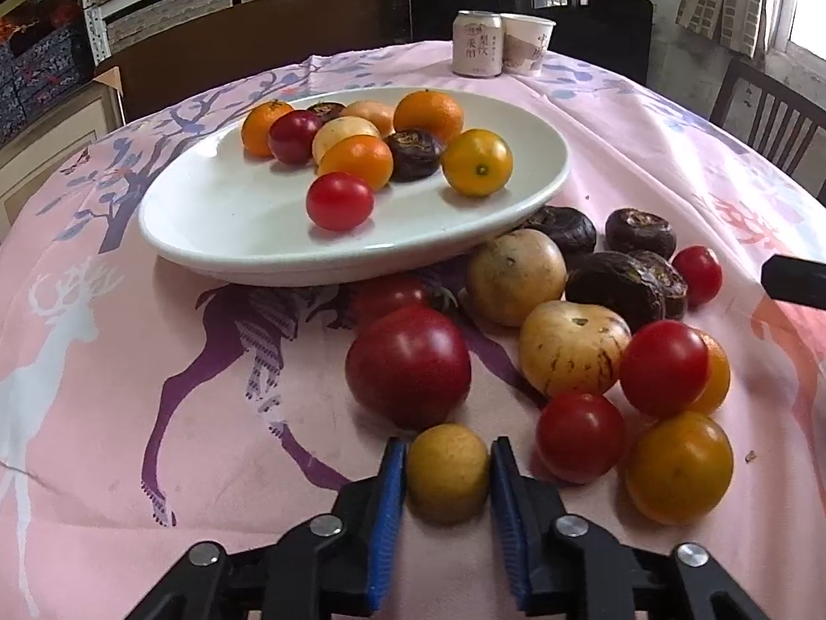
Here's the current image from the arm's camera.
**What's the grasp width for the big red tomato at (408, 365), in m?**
About 0.040 meters across.

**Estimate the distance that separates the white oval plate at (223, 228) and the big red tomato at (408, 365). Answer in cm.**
That's roughly 15.6 centimeters.

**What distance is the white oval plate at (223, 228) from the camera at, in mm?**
192 millimeters from the camera.

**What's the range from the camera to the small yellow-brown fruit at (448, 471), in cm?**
10.7 centimeters from the camera.

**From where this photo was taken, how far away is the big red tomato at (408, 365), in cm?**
About 11.4 centimeters.

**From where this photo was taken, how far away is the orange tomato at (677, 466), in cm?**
Around 9.8 centimeters.

